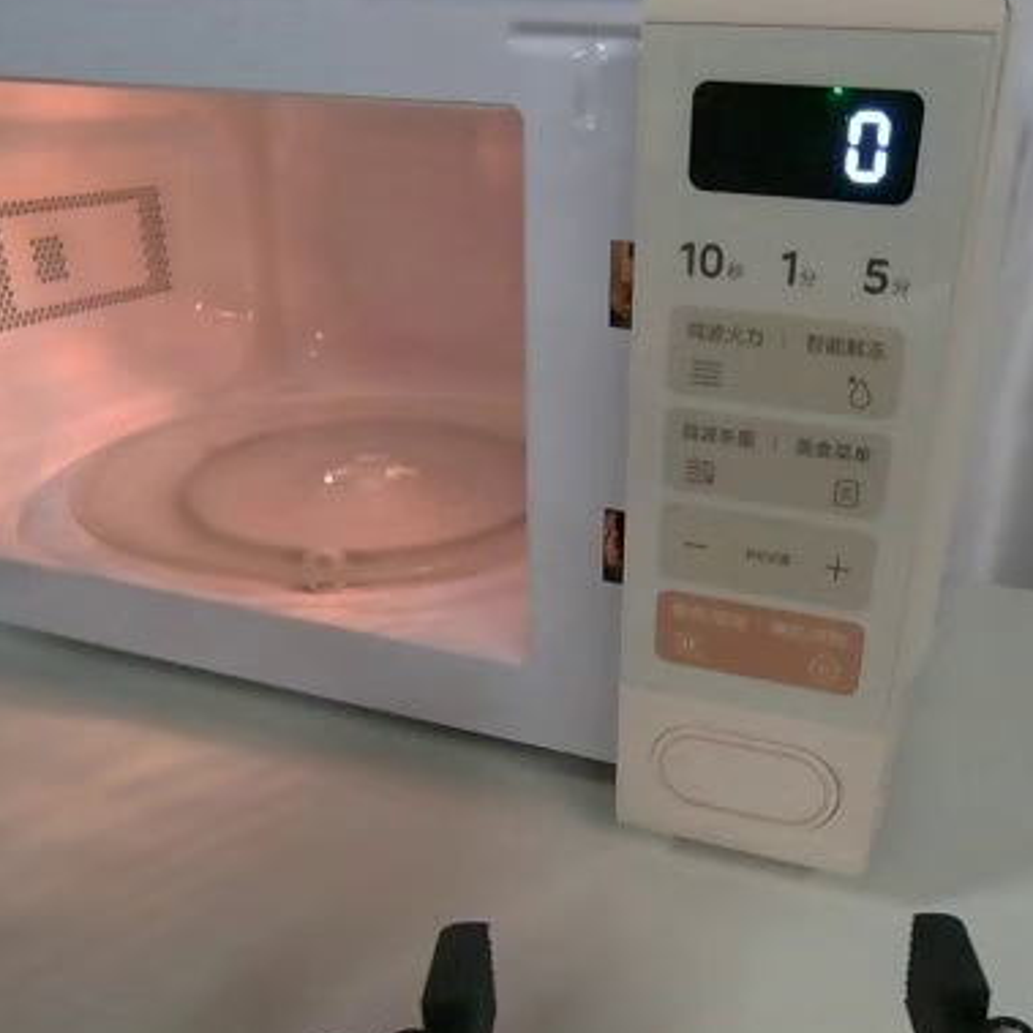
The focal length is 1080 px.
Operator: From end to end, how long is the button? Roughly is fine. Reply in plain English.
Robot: Looks like 6 cm.
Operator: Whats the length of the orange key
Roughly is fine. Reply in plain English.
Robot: 6 cm end to end.
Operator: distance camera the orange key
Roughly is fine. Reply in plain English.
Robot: 30 cm, roughly.
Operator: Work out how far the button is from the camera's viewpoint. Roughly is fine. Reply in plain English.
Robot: The button sits about 32 cm away.
